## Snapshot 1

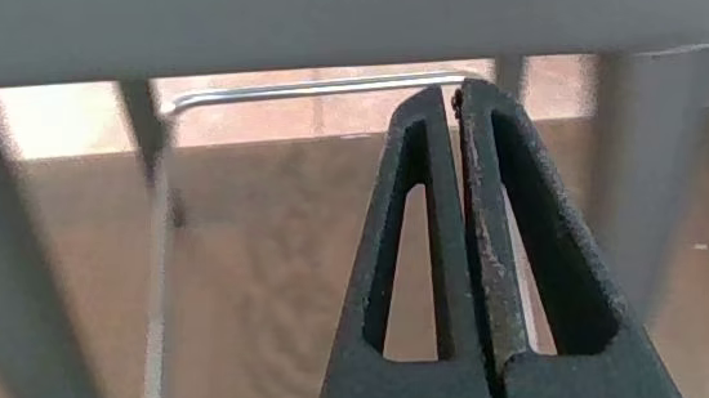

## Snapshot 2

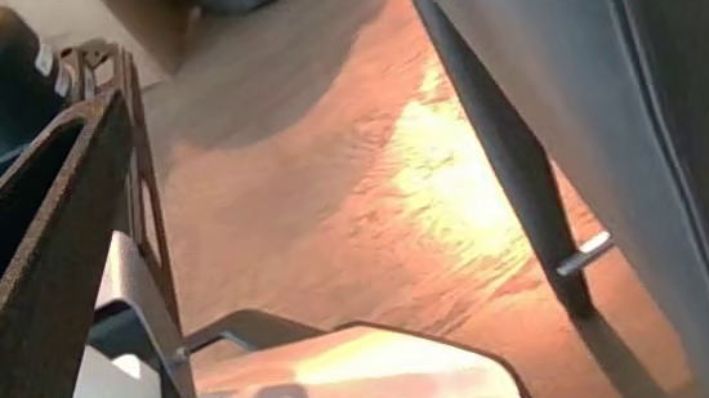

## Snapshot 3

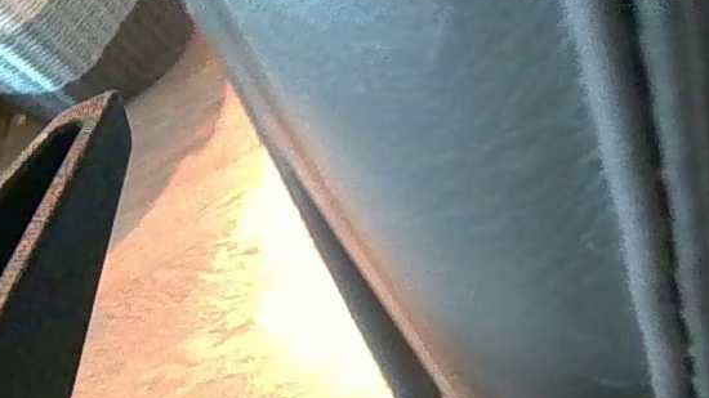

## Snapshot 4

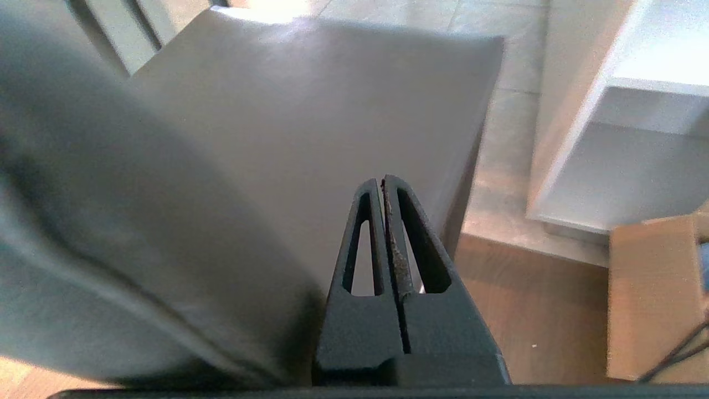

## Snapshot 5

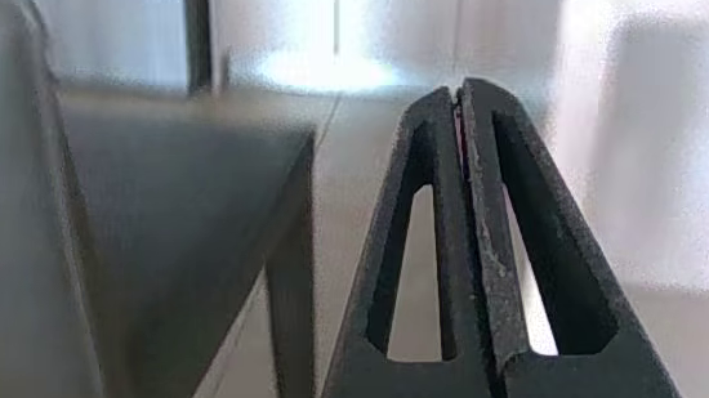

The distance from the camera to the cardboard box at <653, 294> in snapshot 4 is 59 centimeters.
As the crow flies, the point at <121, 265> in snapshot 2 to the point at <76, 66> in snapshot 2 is 19 centimeters.
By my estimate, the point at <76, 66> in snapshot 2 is 60 centimeters from the camera.
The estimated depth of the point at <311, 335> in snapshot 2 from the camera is 71 centimeters.
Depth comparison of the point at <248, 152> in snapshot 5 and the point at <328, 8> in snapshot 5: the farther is the point at <328, 8> in snapshot 5.
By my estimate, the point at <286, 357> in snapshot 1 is 86 centimeters from the camera.
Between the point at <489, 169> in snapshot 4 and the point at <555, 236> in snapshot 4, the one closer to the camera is the point at <555, 236> in snapshot 4.
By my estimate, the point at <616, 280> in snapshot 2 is 86 centimeters from the camera.
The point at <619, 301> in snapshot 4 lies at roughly 62 centimeters from the camera.
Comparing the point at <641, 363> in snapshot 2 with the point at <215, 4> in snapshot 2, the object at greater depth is the point at <215, 4> in snapshot 2.
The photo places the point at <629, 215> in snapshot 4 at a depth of 76 centimeters.
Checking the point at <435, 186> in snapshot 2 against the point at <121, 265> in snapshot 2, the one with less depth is the point at <121, 265> in snapshot 2.
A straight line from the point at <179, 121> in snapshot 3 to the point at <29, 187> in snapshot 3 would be 113 centimeters long.
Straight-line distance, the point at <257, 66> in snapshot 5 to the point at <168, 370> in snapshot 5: 191 centimeters.
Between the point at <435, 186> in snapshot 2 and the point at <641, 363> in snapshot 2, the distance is 33 centimeters.
